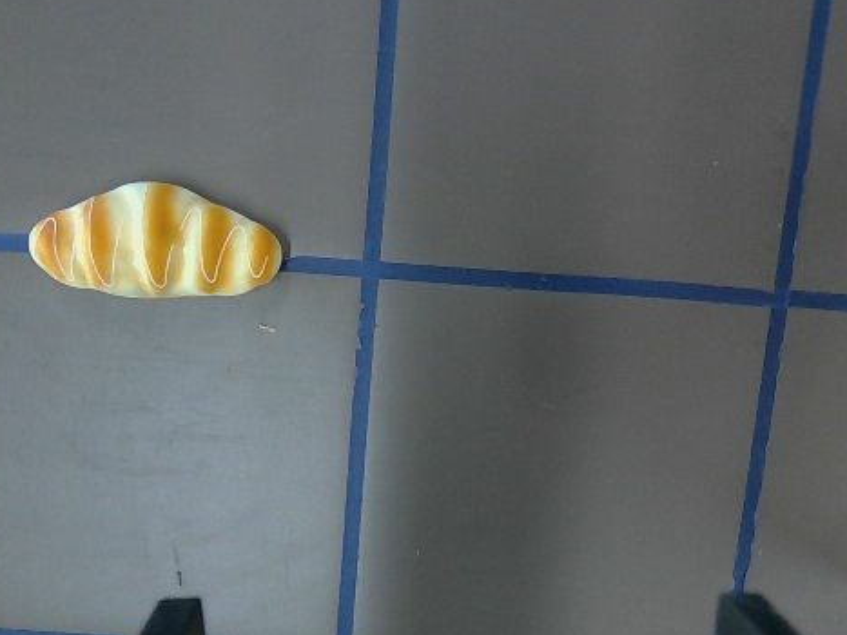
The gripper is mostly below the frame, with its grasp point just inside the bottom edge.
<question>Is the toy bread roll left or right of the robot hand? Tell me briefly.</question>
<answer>Going by the photo, left.</answer>
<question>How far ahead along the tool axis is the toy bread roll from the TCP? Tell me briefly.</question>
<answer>Looks like 10.3 inches.</answer>
